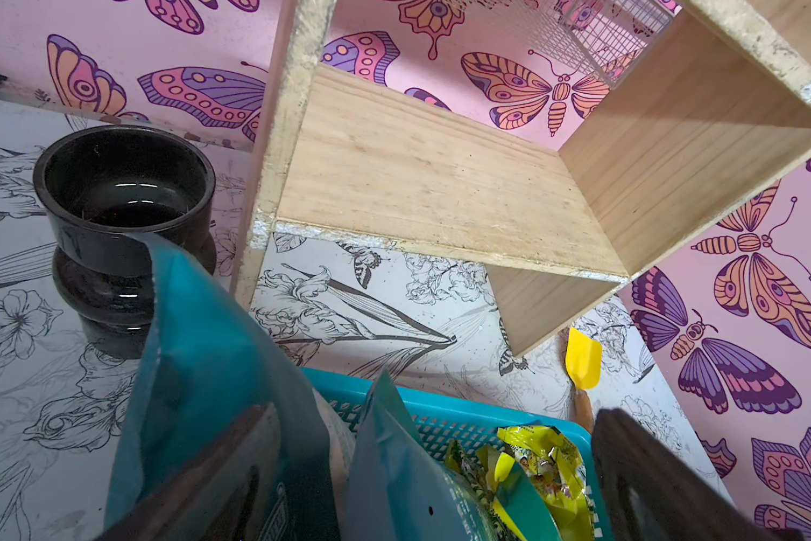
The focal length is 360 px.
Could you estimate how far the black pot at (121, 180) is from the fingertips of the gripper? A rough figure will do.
Approximately 30 centimetres
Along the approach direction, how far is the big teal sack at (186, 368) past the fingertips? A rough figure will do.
Approximately 2 centimetres
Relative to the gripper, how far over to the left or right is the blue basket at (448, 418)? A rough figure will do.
1 centimetre right
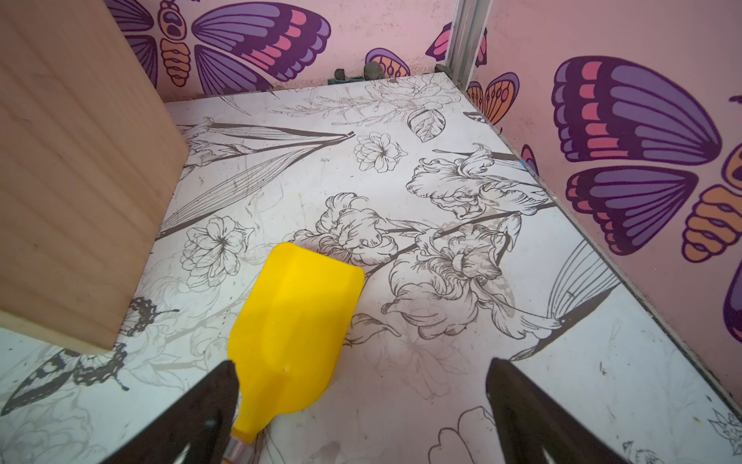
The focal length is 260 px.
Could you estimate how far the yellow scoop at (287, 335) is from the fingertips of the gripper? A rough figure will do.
Approximately 8 centimetres
